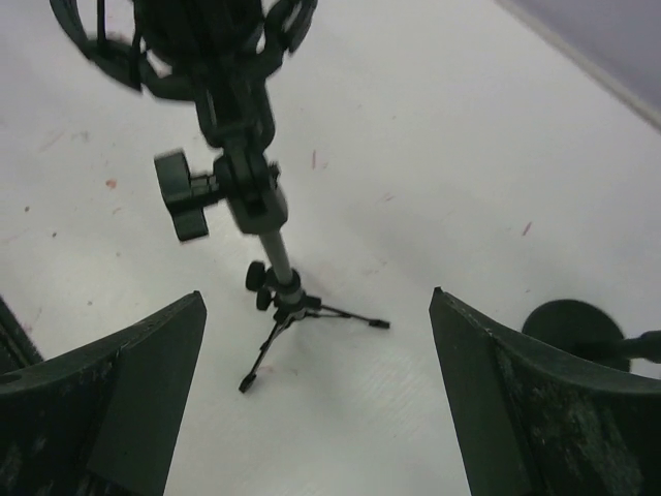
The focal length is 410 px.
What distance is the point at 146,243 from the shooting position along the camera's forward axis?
44.2 cm

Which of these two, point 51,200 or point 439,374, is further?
point 51,200

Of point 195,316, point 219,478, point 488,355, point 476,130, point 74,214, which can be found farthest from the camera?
point 476,130

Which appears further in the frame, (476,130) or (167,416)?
(476,130)

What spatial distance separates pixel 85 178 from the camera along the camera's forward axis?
46.2cm

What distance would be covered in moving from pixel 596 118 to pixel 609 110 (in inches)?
0.93

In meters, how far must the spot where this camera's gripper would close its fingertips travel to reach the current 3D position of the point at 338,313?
0.277

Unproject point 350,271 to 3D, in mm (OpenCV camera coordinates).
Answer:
(19, 23, 438)

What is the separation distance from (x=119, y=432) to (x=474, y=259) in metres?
0.410

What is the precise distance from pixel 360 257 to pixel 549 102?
0.319m

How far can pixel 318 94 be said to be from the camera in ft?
1.649

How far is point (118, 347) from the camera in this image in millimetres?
95

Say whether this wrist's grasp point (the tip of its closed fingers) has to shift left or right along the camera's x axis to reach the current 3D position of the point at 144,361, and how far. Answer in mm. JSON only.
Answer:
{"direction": "left", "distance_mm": 42}

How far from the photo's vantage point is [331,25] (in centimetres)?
53.5

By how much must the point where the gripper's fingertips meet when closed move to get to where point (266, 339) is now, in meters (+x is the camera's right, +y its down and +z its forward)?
(-0.061, 0.071, 0.263)

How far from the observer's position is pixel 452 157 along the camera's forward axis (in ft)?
1.580

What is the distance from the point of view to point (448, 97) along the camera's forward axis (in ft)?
1.661

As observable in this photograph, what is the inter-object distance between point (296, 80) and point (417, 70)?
15.5 cm

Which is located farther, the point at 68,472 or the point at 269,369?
the point at 269,369

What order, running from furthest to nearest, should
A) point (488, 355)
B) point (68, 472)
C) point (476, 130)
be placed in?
point (476, 130) → point (488, 355) → point (68, 472)

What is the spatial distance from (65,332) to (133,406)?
0.392m

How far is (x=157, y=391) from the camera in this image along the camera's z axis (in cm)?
10.9

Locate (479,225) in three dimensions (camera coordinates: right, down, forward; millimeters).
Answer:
(165, -28, 457)

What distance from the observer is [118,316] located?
1.372 feet

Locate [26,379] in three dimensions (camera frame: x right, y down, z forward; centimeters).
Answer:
(-5.8, 2.5, 7.6)

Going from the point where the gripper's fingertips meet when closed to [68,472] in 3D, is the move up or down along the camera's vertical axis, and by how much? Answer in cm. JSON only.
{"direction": "down", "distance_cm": 2.1}

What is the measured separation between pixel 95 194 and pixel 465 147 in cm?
43.4
